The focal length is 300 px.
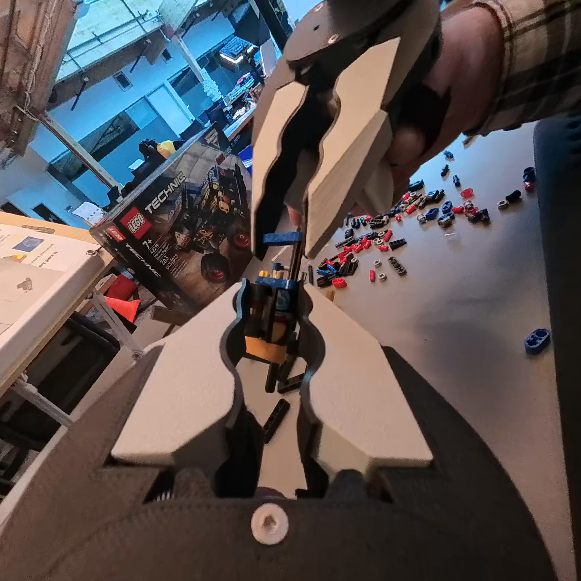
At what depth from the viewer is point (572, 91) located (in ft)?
0.71

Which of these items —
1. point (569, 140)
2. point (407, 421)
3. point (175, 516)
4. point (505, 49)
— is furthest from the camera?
point (569, 140)

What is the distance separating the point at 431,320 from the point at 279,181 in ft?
0.54

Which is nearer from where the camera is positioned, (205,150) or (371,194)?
(371,194)

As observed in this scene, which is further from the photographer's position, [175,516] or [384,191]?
[384,191]

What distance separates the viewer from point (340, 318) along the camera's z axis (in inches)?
4.19

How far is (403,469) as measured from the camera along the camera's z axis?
0.196ft

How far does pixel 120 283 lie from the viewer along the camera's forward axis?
3.84 m

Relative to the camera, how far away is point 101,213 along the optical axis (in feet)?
13.68

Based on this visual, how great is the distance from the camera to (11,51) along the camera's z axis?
4372 mm

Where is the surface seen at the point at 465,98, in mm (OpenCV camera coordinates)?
(102, -112, 194)

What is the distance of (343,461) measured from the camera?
0.06 m

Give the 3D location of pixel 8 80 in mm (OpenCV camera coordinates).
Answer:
(-4432, -3260, 4753)

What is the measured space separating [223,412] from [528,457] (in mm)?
168

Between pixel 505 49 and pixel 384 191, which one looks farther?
pixel 505 49

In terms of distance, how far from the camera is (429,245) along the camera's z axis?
0.30m

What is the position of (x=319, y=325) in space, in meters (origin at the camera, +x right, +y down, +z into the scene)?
(0.009, 0.012, 0.102)

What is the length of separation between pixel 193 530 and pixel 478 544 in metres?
0.05

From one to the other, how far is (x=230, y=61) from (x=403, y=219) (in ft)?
10.49

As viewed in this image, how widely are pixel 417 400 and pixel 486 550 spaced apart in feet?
0.10

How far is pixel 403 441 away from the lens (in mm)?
65

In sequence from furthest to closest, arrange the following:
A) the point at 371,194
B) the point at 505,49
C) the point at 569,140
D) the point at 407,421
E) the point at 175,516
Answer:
the point at 569,140
the point at 505,49
the point at 371,194
the point at 407,421
the point at 175,516

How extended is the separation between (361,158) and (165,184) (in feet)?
1.17
